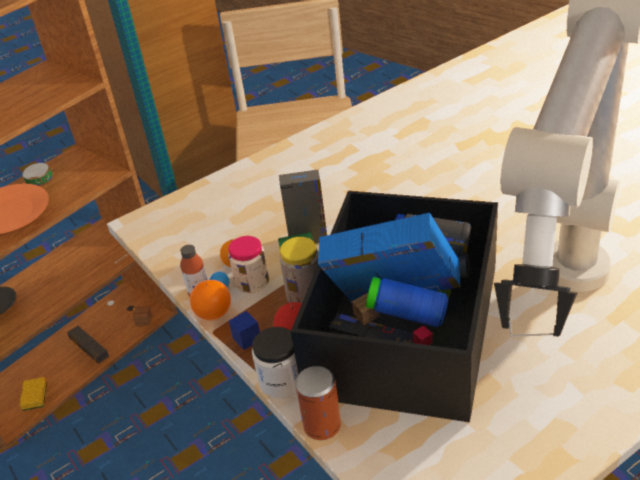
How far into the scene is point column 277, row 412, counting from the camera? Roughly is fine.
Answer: 1.5 m
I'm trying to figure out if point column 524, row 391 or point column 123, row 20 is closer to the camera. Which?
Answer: Point column 524, row 391
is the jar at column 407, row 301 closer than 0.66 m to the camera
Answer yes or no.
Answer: No
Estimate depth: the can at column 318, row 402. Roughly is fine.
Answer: 1.3 m
